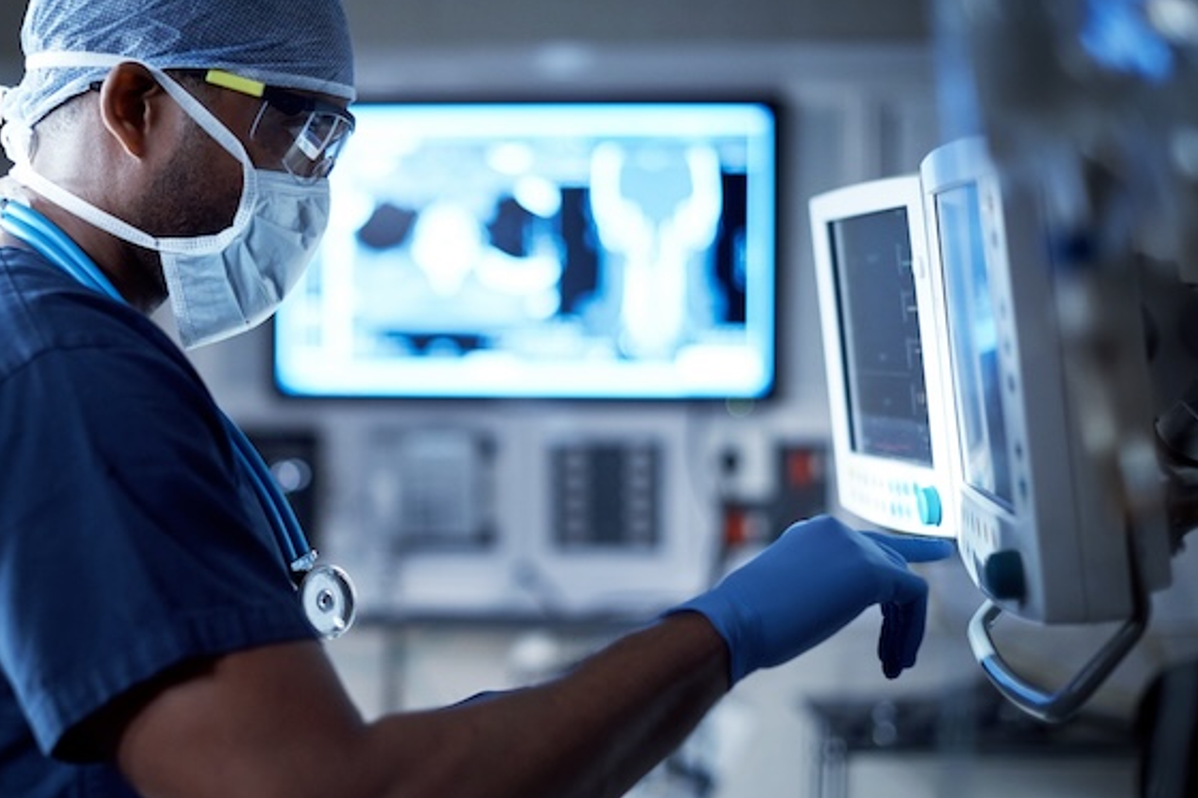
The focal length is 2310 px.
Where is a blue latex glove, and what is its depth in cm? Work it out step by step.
Location: (820, 595)
Edge pixels: (674, 610), (950, 555)
Size in pixels = √((950 − 674)² + (610 − 555)²) = 281 px
True size ≈ 17.5 cm
Distance from the camera = focal length × true size ÷ size in pixels = 2310 × 17.5 ÷ 281 = 143.9 cm
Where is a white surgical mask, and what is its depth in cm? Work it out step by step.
Location: (221, 257)
Edge pixels: (28, 65), (294, 283)
Size in pixels = √((294 − 28)² + (283 − 65)²) = 344 px
True size ≈ 23.4 cm
Distance from the camera = focal length × true size ÷ size in pixels = 2310 × 23.4 ÷ 344 = 157.1 cm
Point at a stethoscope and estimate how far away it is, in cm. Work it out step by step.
Location: (274, 505)
Edge pixels: (5, 197), (351, 617)
Size in pixels = √((351 − 5)² + (617 − 197)²) = 544 px
True size ≈ 35.1 cm
Distance from the camera = focal length × true size ÷ size in pixels = 2310 × 35.1 ÷ 544 = 149.0 cm
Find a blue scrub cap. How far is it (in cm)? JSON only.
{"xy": [182, 5], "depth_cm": 149.3}
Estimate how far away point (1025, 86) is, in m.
1.175
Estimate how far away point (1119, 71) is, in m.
1.155
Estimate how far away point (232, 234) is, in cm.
152.1
